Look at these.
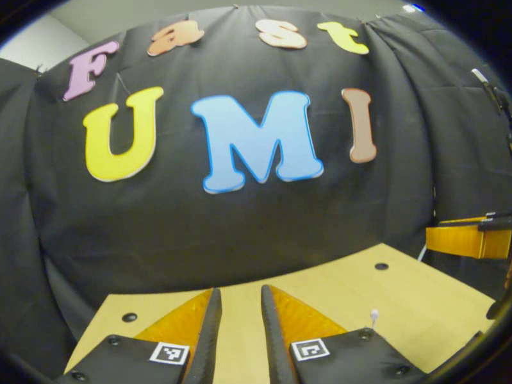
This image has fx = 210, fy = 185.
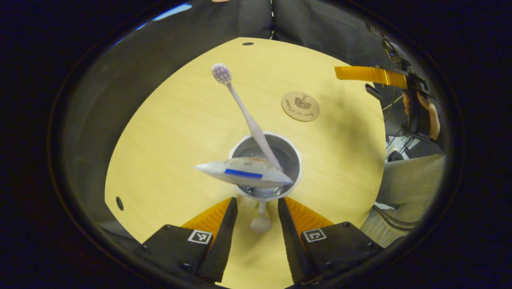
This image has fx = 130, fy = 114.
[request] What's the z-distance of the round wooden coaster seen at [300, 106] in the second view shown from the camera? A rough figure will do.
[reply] about 21 centimetres
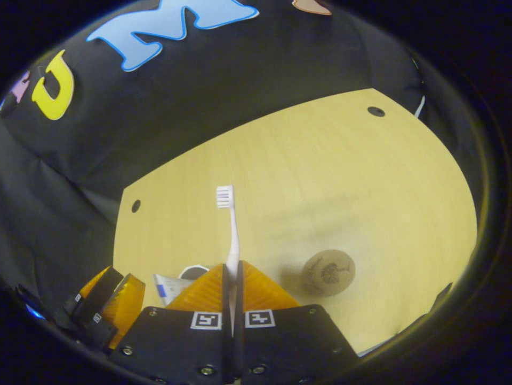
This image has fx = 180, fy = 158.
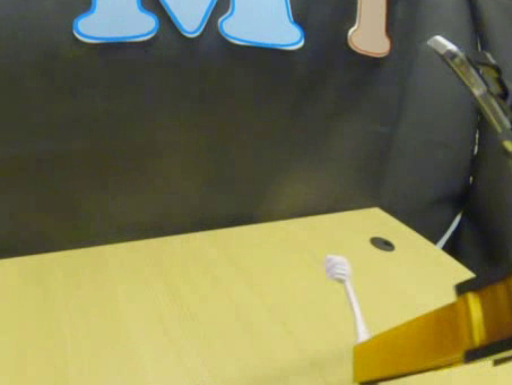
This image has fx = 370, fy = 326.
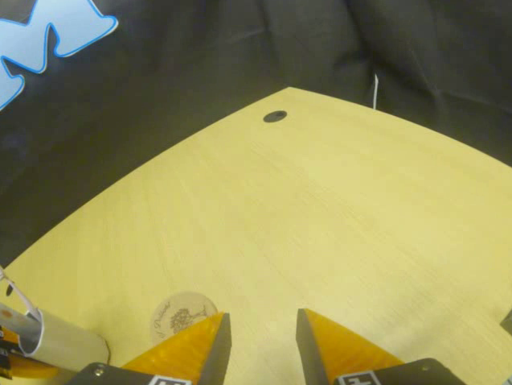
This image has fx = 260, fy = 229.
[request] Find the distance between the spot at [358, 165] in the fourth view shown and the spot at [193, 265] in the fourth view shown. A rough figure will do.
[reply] about 51 centimetres
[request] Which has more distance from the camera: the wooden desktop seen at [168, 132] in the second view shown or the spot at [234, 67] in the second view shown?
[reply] the spot at [234, 67] in the second view shown
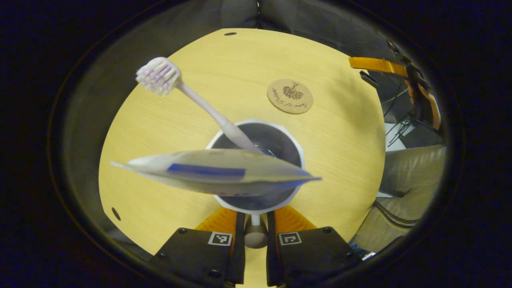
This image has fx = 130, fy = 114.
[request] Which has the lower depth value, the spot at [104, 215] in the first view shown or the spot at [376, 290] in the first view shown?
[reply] the spot at [376, 290] in the first view shown
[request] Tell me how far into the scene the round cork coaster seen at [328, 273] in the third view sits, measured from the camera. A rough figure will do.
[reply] about 24 centimetres
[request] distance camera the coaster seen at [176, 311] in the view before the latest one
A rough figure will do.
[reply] about 25 centimetres
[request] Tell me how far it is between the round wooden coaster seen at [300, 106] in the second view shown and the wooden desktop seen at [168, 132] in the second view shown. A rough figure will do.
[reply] about 27 centimetres
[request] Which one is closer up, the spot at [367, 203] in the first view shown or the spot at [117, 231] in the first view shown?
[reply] the spot at [117, 231] in the first view shown
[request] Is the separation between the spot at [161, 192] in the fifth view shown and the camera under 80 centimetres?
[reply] yes
